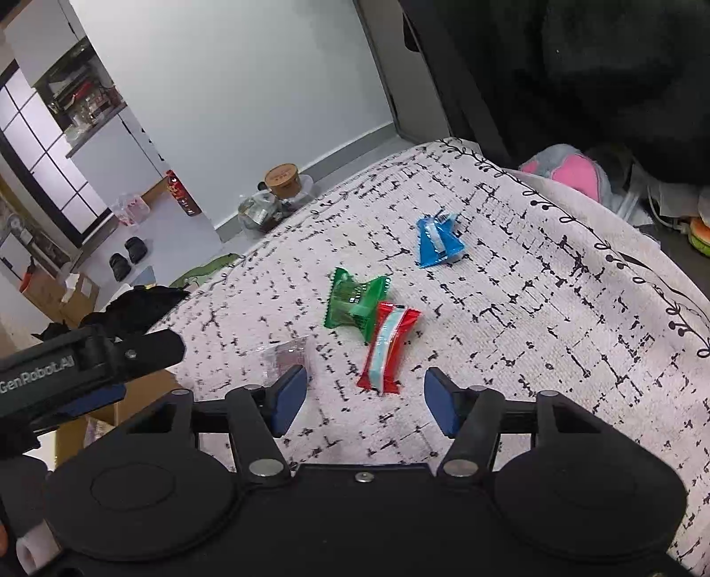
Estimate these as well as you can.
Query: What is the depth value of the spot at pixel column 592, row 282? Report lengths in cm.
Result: Somewhere near 20.6 centimetres.
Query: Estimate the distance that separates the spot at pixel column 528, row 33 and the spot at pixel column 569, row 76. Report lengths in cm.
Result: 6.7 centimetres
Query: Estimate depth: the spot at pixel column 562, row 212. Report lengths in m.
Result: It's roughly 0.226 metres from the lens.
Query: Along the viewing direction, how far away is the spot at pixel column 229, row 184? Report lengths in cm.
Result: That's 122.7 centimetres.
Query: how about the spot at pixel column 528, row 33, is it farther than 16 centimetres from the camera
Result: yes
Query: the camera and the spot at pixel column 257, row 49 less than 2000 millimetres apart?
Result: yes
